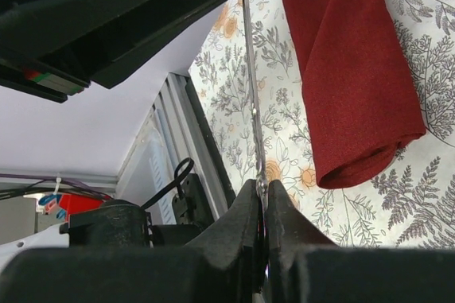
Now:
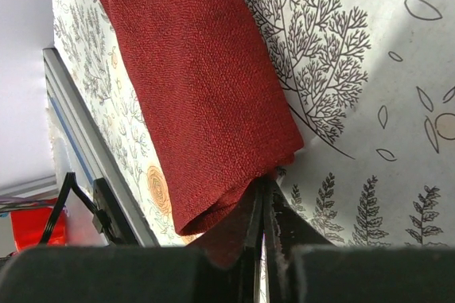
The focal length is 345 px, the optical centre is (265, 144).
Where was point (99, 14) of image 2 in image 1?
[260, 55]
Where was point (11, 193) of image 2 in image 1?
[80, 179]
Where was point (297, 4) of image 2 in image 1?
[437, 67]
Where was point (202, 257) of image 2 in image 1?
on the gripper
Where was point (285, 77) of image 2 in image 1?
[419, 103]
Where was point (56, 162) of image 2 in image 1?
[127, 164]
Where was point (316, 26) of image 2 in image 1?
[447, 79]
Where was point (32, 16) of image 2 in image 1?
[176, 47]
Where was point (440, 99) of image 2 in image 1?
out of view
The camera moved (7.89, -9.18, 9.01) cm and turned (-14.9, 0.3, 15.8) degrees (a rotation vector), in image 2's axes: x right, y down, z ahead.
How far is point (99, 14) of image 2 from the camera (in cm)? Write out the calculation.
In image 1: (260, 55)
Lens distortion: small
Corrected for the turn = (260, 55) rotated by (14.9, -0.3, -15.8) degrees = (218, -43)
Parallax in x = 218 − 99 = 119 px
Pixels from centre = 218 − 265 = -47 px
Depth = (focal length × move right − pixels from centre × move ahead) / parallax = (345 × 7.89 − (-47) × 9.01) / 119 = (2722.05 − (-423.47)) / 119 = 3145.52 / 119 = 26.4 cm
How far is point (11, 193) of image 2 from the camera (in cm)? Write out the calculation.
In image 1: (80, 179)
Lens distortion: small
Corrected for the turn = (80, 179) rotated by (14.9, -0.3, -15.8) degrees = (84, 139)
Parallax in x = 84 − 11 = 73 px
Pixels from centre = 84 − 265 = -181 px
Depth = (focal length × move right − pixels from centre × move ahead) / parallax = (345 × 7.89 − (-181) × 9.01) / 73 = (2722.05 − (-1630.81)) / 73 = 4352.86 / 73 = 59.6 cm
